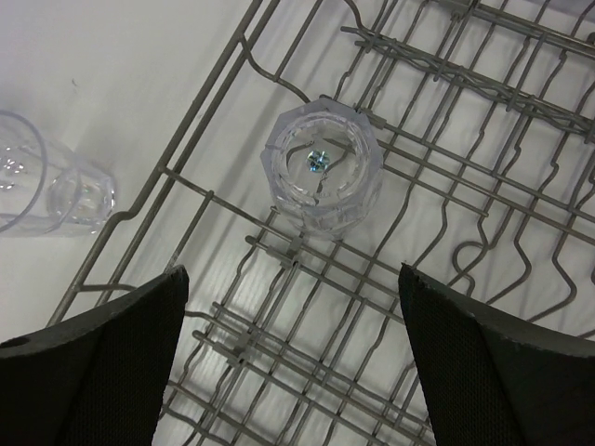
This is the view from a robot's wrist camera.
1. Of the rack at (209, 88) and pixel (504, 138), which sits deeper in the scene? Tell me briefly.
Of the rack at (209, 88) and pixel (504, 138), the more remote from the camera is pixel (504, 138).
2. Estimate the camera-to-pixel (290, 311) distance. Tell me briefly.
The range from the camera to pixel (290, 311) is 28 centimeters.
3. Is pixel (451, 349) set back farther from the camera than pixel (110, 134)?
no
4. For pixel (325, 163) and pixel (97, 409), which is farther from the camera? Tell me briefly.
Comparing pixel (325, 163) with pixel (97, 409), the object at greater depth is pixel (325, 163).
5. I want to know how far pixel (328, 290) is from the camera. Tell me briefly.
The depth of pixel (328, 290) is 28 centimeters.
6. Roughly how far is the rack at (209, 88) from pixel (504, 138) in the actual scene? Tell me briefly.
Pixel (504, 138) lies at a distance from the rack at (209, 88) of about 22 centimeters.
